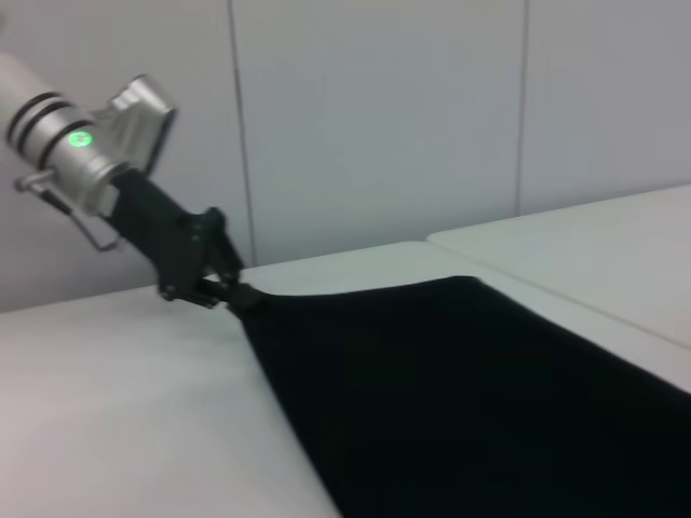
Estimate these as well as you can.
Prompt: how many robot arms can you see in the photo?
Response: just one

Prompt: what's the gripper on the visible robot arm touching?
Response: a corner of the black cloth

Prompt: Please give distance of pixel (242, 94) from the cloth @ (464, 387). (in centimeters)
Response: Roughly 47.7 centimetres

Prompt: Depth of the pale panelled wall @ (379, 119) from the viewer? (in centimeters)
Response: Roughly 84.9 centimetres

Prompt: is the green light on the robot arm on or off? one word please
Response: on

Prompt: Would you say pixel (421, 360) lies more than 30 centimetres from where the camera is? (Y/N)
Response: Y

Prompt: Can you tell if the cloth @ (464, 387) is more than 20 centimetres away from the camera? (Y/N)
Response: Y

